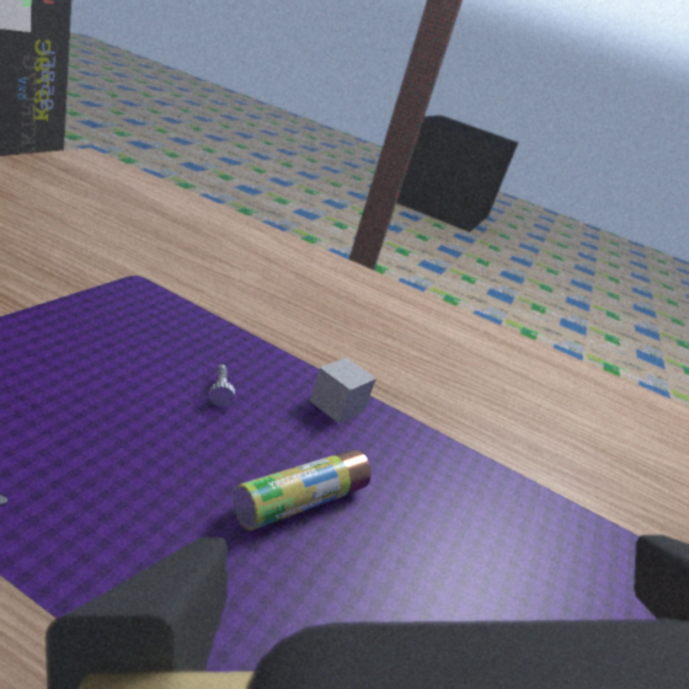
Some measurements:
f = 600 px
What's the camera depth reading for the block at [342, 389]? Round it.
I'd estimate 36 centimetres.
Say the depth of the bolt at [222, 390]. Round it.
34 centimetres, roughly.
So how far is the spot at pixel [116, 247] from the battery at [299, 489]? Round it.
Best guess: 30 centimetres.
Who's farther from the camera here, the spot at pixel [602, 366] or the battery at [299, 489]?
That would be the spot at pixel [602, 366].
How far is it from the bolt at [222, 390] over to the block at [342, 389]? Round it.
My estimate is 7 centimetres.
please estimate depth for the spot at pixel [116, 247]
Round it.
Maybe 49 centimetres.
